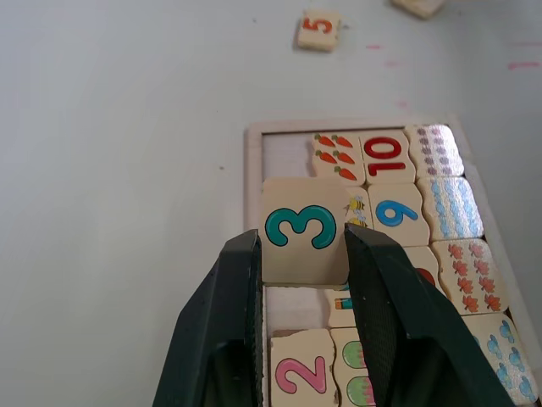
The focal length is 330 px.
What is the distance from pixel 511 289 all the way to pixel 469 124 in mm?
101

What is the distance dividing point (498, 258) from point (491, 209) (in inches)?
1.10

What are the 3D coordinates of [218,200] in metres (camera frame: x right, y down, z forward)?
(-0.029, -0.001, 0.185)

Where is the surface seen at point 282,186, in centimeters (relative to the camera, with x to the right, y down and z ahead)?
(0.3, -0.5, 10.2)

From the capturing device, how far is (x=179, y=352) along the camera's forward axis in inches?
2.37

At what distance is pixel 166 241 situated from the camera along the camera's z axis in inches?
6.90

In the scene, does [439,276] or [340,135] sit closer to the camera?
[439,276]

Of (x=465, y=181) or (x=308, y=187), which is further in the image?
(x=465, y=181)

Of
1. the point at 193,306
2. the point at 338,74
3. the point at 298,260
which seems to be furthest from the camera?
the point at 338,74

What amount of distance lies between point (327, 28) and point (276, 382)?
22.7 cm

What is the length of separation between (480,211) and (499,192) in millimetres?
19

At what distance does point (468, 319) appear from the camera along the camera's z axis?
15.0 centimetres

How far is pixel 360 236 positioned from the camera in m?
0.088

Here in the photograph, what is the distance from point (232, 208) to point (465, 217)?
0.123 meters

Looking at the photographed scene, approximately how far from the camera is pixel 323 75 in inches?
8.84

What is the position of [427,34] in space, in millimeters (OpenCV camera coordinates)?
(113, -122, 239)

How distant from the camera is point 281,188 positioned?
0.335 feet

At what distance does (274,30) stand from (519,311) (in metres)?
0.230

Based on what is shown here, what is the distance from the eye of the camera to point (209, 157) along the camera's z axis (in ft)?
0.649

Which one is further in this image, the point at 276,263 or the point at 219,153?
the point at 219,153

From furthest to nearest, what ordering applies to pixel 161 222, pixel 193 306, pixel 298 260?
pixel 161 222
pixel 298 260
pixel 193 306

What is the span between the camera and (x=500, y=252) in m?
0.166

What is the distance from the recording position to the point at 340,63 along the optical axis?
0.229m
